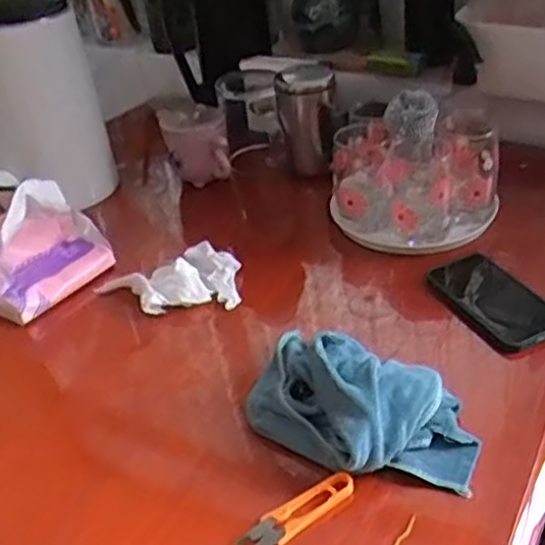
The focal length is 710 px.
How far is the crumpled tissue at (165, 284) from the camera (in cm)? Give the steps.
Edges: (95, 290), (236, 281)
Actual size ≈ 14.2 cm
Size in the image = sqrt((236 - 95)^2 + (290 - 281)^2) = 141 px
Distance = focal length * actual size / size in the image = 710 * 14.2 / 141 = 71.5 cm
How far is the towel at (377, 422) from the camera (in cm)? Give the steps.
Edges: (262, 373), (477, 460)
Actual size ≈ 17.9 cm
Size in the image = sqrt((477 - 262)^2 + (460 - 373)^2) = 232 px
Distance = focal length * actual size / size in the image = 710 * 17.9 / 232 = 54.8 cm
